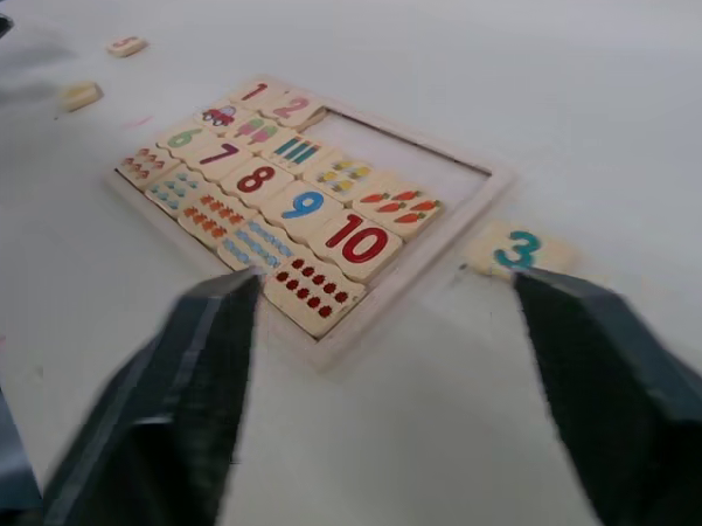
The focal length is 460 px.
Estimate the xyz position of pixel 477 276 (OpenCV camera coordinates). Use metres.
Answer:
(0.048, 0.005, 0.178)

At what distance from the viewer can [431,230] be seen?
0.196 m

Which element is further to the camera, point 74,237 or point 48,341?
point 74,237

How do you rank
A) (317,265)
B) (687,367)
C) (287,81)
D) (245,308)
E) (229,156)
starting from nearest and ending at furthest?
(687,367)
(245,308)
(317,265)
(229,156)
(287,81)

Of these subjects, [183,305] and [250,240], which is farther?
[250,240]

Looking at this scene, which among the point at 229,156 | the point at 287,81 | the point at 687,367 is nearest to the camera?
the point at 687,367

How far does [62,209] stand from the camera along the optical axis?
0.264 metres

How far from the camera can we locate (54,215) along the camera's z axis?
0.860 feet

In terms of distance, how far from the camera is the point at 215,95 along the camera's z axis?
0.320 metres

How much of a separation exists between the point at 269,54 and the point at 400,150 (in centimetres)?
17.3

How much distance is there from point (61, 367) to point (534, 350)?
185 millimetres

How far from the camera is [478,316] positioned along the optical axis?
0.549ft

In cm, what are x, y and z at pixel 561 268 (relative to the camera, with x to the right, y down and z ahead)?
(7.8, 0.2, 17.3)

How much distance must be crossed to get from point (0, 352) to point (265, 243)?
127mm

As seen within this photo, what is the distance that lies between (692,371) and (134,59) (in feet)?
1.479

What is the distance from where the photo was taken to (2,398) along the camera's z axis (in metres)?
0.185

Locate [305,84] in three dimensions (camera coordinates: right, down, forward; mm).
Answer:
(-30, -118, 303)

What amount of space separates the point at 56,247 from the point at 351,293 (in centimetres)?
17.0

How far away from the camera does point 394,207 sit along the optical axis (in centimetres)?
20.8

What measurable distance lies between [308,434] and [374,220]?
95mm

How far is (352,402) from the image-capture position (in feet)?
0.508

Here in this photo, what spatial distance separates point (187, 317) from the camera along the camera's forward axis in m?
0.074

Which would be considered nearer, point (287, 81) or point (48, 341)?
point (48, 341)
